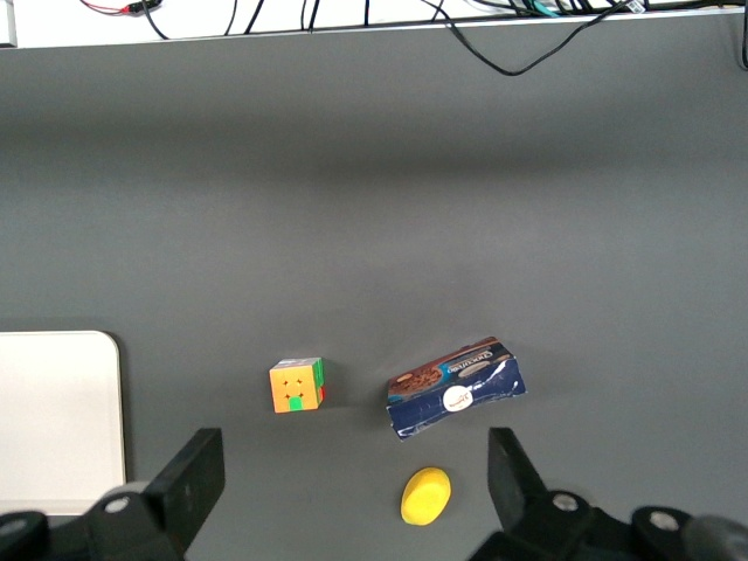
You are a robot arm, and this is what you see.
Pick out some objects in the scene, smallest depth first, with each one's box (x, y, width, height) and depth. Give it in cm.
- blue cookie box: [387, 358, 139, 83], 52.0 cm
- small puzzle cube: [270, 358, 55, 55], 56.8 cm
- yellow lemon: [401, 468, 50, 58], 60.6 cm

